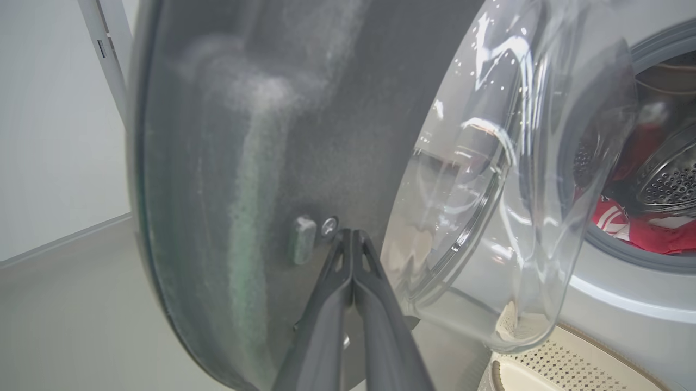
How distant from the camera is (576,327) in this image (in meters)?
0.428

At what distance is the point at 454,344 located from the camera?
0.546 meters

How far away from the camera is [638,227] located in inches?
14.25

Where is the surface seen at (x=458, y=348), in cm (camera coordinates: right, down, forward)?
(22.0, 28.9, 53.9)

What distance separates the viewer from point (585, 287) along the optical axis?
1.287 ft

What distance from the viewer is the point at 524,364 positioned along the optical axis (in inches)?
18.67

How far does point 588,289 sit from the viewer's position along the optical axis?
39.1cm

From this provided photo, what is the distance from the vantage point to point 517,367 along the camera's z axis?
0.480 metres

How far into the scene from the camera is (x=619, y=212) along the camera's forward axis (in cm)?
37.6

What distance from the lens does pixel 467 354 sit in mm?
529
